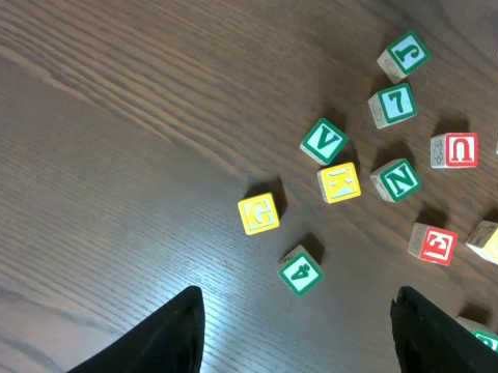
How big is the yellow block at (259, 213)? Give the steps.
Actual size ≈ 2.9 cm
Endpoints: (242, 218), (275, 209)
Size in pixels = √((275 - 242)² + (218 - 209)²) = 34 px
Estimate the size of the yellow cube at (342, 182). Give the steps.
Actual size ≈ 3.3 cm
Endpoints: (321, 188), (357, 178)
Size in pixels = √((357 - 321)² + (188 - 178)²) = 37 px
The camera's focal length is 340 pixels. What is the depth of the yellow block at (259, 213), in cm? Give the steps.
Distance = focal length × actual size / size in pixels = 340 × 2.9 / 34 = 29.0 cm
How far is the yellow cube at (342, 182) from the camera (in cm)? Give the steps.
Distance = focal length × actual size / size in pixels = 340 × 3.3 / 37 = 30.3 cm
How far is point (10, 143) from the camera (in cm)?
30.8
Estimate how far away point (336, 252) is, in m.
0.325
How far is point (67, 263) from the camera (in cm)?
31.2
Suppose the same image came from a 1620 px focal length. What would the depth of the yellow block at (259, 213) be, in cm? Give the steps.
Distance = focal length × actual size / size in pixels = 1620 × 2.9 / 34 = 138.2 cm
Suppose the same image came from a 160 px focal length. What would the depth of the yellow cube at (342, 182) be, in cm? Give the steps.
Distance = focal length × actual size / size in pixels = 160 × 3.3 / 37 = 14.3 cm
